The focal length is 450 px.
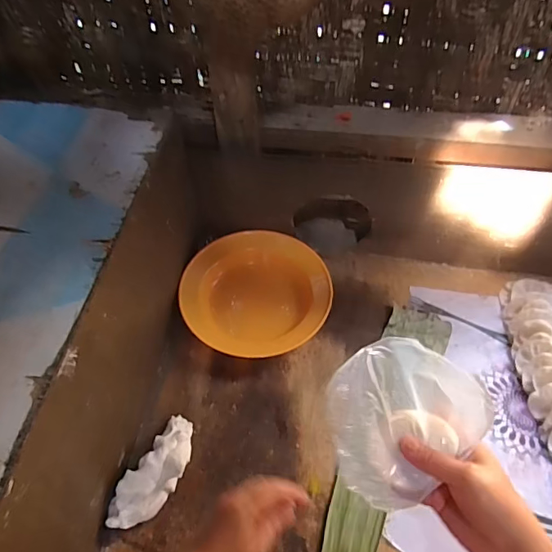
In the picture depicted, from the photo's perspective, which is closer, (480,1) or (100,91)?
(480,1)

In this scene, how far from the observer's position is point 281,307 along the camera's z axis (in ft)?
2.156

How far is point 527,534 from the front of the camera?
0.328 m

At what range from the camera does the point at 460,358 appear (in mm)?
637

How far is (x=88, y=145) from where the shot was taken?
545 millimetres

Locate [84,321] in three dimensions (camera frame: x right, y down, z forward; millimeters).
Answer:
(-174, 42, 403)

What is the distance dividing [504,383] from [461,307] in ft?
0.407

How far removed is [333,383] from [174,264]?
35.0 centimetres

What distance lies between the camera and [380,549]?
0.496 m

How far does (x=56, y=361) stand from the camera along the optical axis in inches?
14.51

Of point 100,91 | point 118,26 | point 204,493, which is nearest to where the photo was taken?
point 204,493

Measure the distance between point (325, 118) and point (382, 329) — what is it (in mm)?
330

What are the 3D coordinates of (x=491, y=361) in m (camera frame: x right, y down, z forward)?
(0.294, 0.119, 0.634)

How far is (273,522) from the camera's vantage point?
0.416 metres

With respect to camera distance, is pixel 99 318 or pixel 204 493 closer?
pixel 99 318

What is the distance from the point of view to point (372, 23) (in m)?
0.672

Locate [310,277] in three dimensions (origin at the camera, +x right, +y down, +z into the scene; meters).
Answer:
(0.049, 0.003, 0.664)

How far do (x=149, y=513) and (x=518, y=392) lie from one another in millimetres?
488

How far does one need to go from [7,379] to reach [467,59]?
28.09 inches

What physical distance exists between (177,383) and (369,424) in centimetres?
32.3

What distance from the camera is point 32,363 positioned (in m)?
0.368

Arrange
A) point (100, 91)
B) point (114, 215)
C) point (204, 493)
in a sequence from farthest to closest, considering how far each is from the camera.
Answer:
point (100, 91)
point (204, 493)
point (114, 215)

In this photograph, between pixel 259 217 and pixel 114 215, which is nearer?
pixel 114 215
